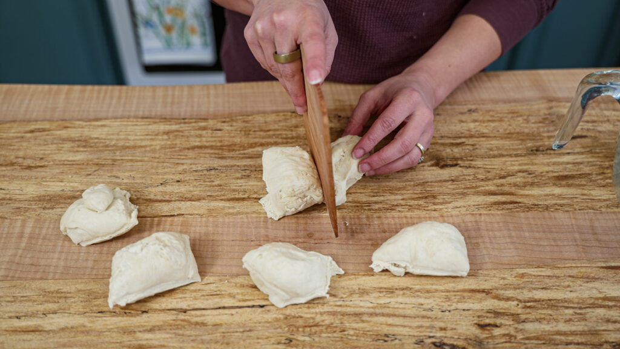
The real-world distance between the wooden bench knife at (320,143) and the surface at (202,174) is approximately 6.8in.
From the camera's viewpoint, the farther of the dough at (290,273) and the surface at (202,174) is the surface at (202,174).
Of the pair the surface at (23,139) and the wooden bench knife, the one farther out is the surface at (23,139).
The camera sees the surface at (564,234) at a depth of 25.9in.
